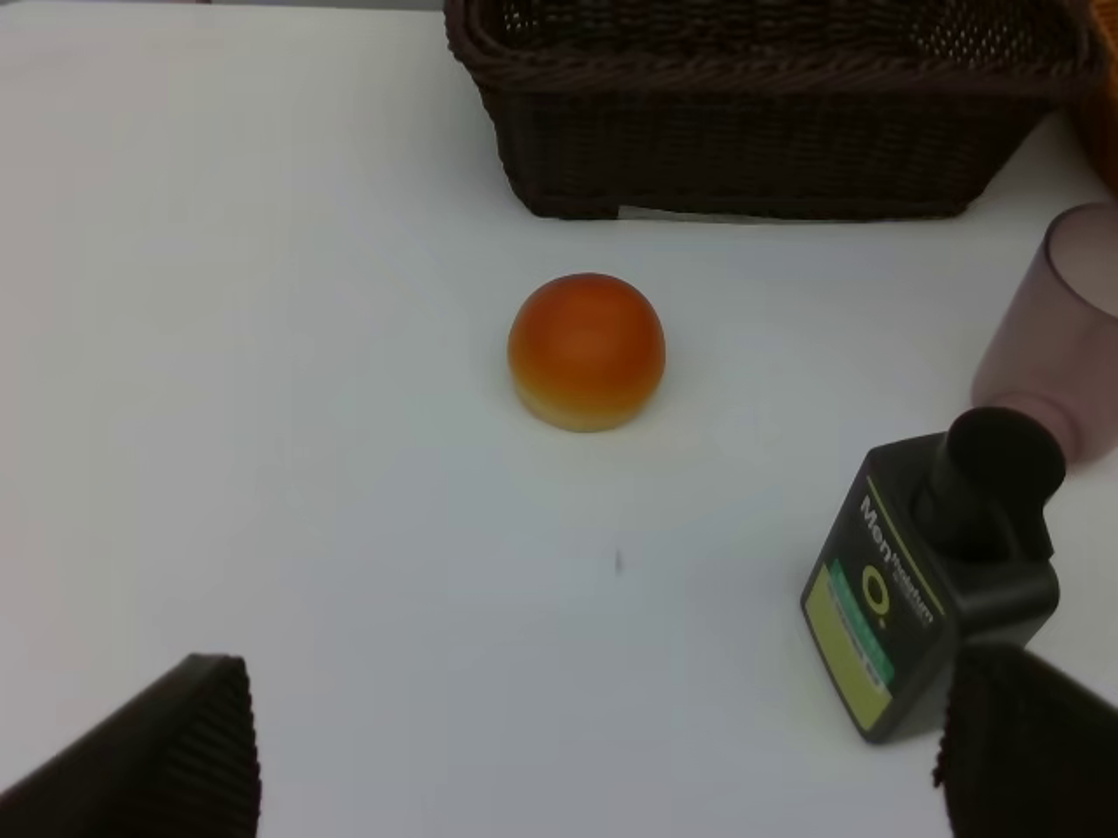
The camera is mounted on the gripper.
Query: How far from the camera would you say the dispenser at 926,596 is?
Result: Roughly 31.0 centimeters
Query: will need to grip the bun at 589,350, how wide is it
Result: Roughly 6.4 centimeters
Query: Camera-to-bun at 589,350 range?
Result: Roughly 42.0 centimeters
